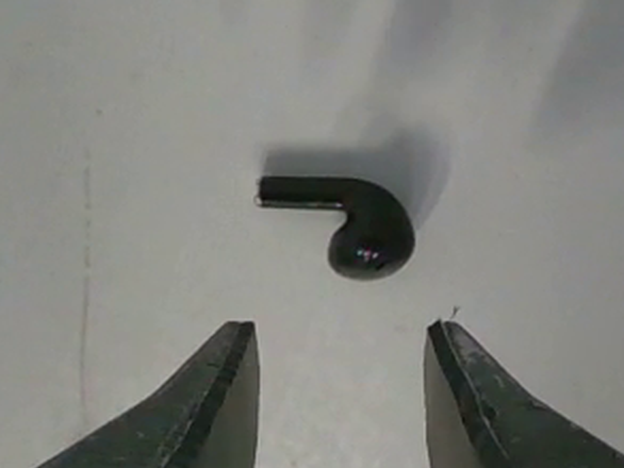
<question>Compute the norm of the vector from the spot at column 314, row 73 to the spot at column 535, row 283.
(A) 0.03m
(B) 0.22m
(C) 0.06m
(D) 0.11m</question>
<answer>(C)</answer>
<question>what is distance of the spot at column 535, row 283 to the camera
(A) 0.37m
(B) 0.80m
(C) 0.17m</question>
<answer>(C)</answer>
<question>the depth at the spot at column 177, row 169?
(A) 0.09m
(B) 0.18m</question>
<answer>(B)</answer>
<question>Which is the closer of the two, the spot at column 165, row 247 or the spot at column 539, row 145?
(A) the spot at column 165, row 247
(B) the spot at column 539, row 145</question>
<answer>(B)</answer>
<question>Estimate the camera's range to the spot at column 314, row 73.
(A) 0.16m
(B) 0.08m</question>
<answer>(A)</answer>
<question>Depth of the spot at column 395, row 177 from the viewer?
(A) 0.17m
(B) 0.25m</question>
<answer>(A)</answer>
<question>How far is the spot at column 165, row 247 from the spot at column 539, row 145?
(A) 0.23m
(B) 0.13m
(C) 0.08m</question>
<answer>(C)</answer>
